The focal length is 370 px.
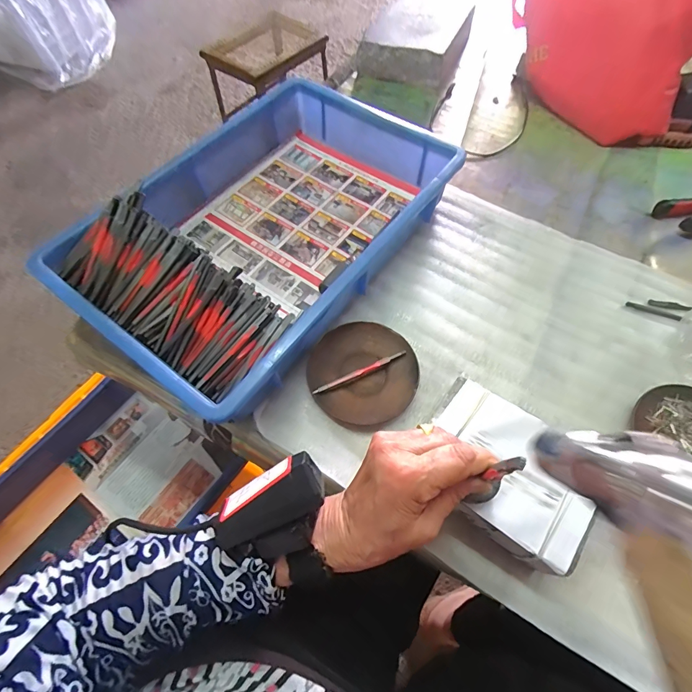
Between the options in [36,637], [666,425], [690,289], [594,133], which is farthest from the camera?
[594,133]

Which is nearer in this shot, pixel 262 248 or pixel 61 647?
pixel 61 647

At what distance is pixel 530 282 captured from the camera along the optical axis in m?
0.462

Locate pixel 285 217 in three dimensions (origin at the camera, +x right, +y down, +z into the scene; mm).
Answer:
(-83, -177, 514)

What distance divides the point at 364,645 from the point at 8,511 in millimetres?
597

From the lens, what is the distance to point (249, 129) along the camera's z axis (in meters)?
0.505

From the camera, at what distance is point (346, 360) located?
1.367 feet

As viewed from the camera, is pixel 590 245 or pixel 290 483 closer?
pixel 290 483

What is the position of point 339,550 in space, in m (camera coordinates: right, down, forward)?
(-0.004, 0.130, 0.240)

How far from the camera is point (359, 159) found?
1.843 feet

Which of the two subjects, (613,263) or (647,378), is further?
(613,263)

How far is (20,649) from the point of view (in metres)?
0.213

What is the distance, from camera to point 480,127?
59.9 centimetres

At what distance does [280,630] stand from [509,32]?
3.353 ft

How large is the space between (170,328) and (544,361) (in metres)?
0.400

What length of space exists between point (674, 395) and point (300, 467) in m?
0.403

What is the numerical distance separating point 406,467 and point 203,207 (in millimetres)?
455

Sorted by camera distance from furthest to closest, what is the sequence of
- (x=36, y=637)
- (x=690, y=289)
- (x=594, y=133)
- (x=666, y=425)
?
1. (x=594, y=133)
2. (x=690, y=289)
3. (x=666, y=425)
4. (x=36, y=637)

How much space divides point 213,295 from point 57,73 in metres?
1.766

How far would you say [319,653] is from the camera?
1.165ft

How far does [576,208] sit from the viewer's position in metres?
0.524

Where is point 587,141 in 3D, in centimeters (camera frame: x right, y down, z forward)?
(38.8, -32.9, 58.7)

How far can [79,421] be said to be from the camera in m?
0.618
